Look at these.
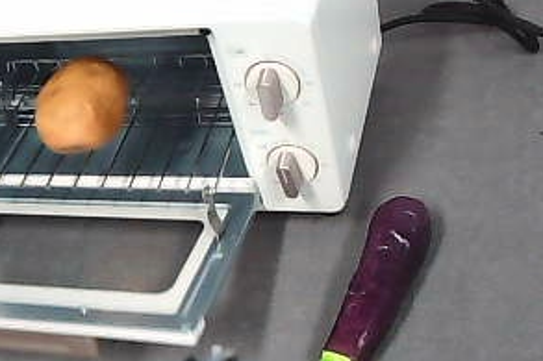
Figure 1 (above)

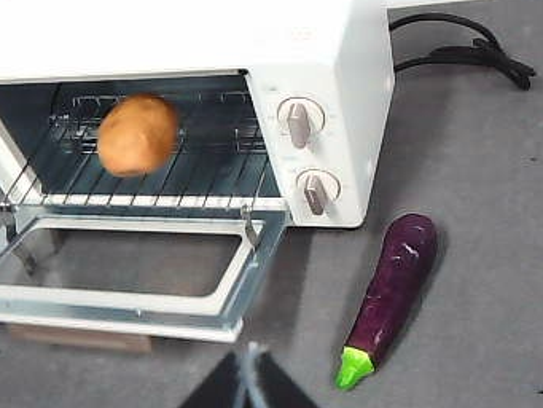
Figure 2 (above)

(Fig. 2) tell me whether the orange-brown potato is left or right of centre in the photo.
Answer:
left
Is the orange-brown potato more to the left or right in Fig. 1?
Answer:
left
